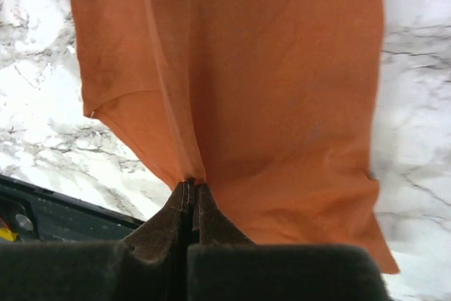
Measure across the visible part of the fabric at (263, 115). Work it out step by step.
Actual size ≈ 21.1 cm
Opposite edges: (88, 115), (372, 115)
Size in pixels = 372 - 88 = 284 px
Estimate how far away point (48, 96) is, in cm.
28.9
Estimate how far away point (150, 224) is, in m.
0.092
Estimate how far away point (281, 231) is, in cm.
24.4
